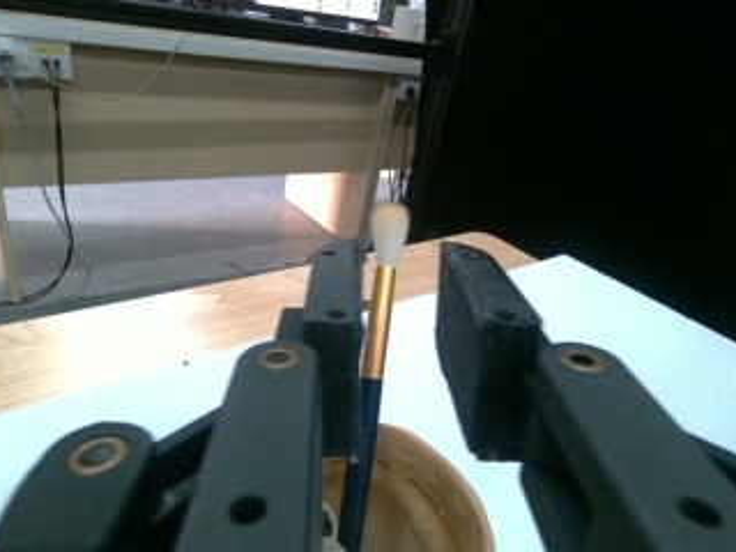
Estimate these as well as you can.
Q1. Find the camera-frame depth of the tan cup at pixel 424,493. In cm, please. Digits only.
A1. 15.4

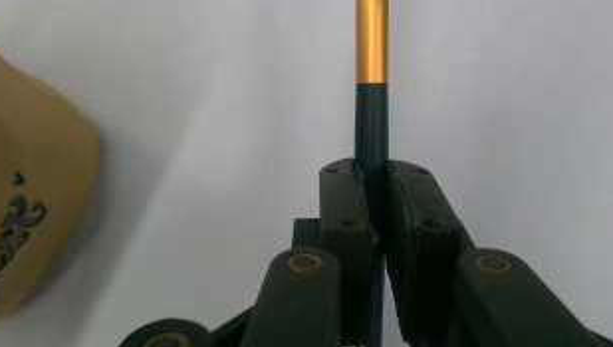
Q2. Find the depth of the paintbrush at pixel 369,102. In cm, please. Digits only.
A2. 8.8

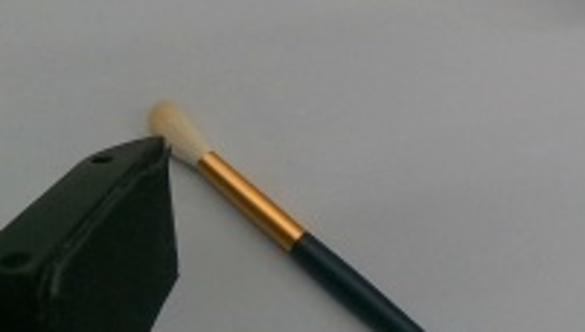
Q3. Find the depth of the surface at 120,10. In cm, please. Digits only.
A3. 21.1

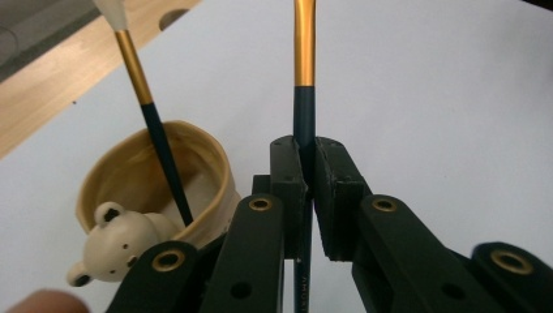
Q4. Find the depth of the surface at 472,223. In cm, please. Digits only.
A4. 21.7

